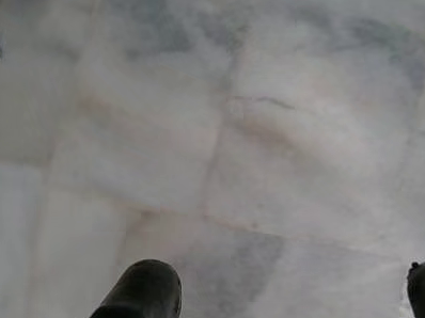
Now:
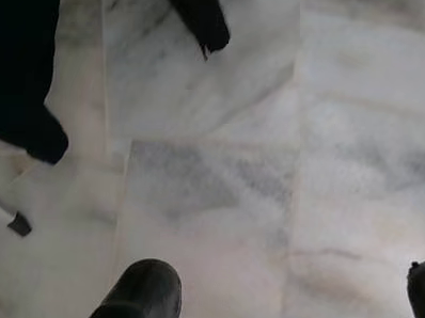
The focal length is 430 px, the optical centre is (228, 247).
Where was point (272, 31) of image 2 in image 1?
out of view
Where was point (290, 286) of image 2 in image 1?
[227, 126]
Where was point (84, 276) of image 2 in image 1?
[42, 102]
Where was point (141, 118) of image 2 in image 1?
out of view
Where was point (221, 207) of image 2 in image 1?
[176, 51]
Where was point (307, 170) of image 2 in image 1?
[258, 25]
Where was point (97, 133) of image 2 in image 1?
out of view
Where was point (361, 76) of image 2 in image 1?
out of view
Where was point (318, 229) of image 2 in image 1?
[260, 78]
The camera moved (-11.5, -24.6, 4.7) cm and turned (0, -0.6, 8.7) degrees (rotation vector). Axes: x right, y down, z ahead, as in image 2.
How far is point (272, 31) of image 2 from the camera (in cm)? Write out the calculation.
In image 1: out of view, so can't triangulate
Depth by eye ~ 65.8 cm
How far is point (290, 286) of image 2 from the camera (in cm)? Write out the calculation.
In image 1: (227, 126)
Lens distortion: small
Without the rotation = (227, 126) rotated by (0, 0.6, -8.7) degrees = (213, 127)
Shift in y = 127 - 286 = -159 px
Pixels from centre = 127 - 247 = -120 px
Depth = (focal length * move down - pixels from centre * move ahead) / shift = (430 * (-24.6) - (-120) * 4.7) / (-159) = (-10578 - (-564)) / (-159) = -10014 / (-159) = 63.0 cm
